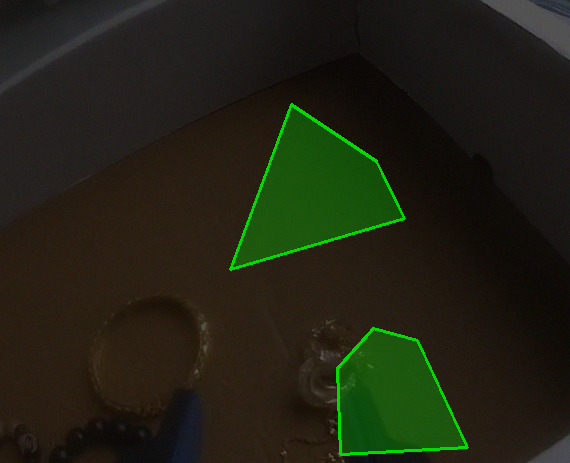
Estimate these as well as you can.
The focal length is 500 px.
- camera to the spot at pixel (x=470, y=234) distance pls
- about 23.4 cm
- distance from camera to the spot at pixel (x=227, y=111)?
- about 33.7 cm
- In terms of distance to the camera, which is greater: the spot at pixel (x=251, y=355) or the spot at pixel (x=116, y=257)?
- the spot at pixel (x=116, y=257)
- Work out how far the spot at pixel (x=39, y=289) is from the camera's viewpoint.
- about 28.3 cm
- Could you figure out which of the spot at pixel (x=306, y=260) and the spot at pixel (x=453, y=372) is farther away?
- the spot at pixel (x=306, y=260)
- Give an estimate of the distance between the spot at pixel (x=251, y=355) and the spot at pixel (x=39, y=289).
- about 14.9 cm
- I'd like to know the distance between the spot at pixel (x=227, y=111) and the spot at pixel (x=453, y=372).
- about 22.6 cm
